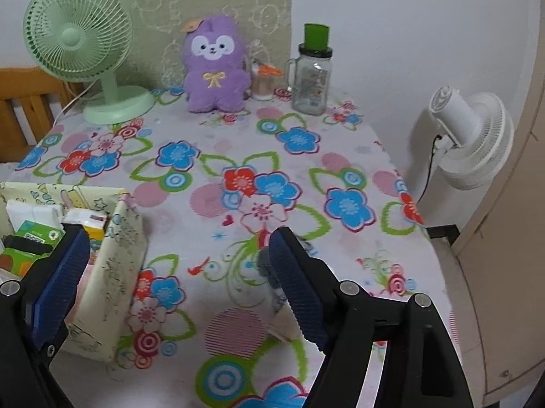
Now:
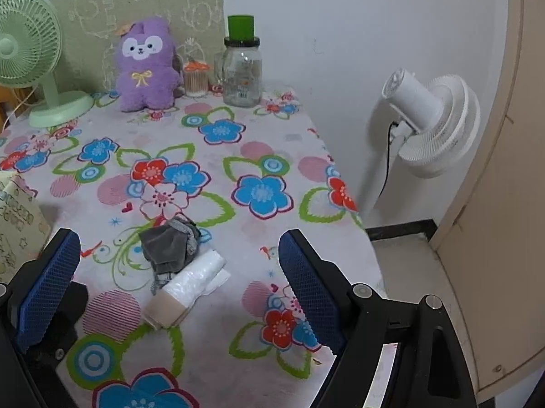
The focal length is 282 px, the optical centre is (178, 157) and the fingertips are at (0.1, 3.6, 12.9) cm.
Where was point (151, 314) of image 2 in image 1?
[280, 330]
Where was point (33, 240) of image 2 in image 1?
[137, 261]
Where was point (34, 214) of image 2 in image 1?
[139, 233]
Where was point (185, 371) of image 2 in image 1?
[309, 377]
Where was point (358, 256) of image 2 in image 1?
[428, 266]
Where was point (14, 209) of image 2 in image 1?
[126, 232]
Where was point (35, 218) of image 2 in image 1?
[139, 236]
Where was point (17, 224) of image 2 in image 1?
[129, 248]
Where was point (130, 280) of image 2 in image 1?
[247, 296]
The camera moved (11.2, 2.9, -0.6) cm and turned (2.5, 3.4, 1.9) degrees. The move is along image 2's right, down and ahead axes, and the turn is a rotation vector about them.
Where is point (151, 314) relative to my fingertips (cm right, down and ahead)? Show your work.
In image 1: (280, 330)
Lens distortion: too large to triangulate
Depth by eye: about 21.9 cm
Right of the camera: about -2.3 cm
Down from the camera: about 13.9 cm
Offset = (right, down, depth) - fingertips = (-2.3, 13.9, 21.9) - (0.1, 3.6, 12.9) = (-2.4, 10.3, 9.0) cm
Between the fingers? no
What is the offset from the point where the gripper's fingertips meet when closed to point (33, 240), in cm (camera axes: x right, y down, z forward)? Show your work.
In image 1: (137, 261)
Lens distortion: too large to triangulate
Depth by eye: about 28.6 cm
Right of the camera: about -16.9 cm
Down from the camera: about 9.7 cm
Offset = (right, down, depth) - fingertips = (-16.9, 9.7, 28.6) - (0.1, 3.6, 12.9) = (-17.0, 6.1, 15.7) cm
Between the fingers? no
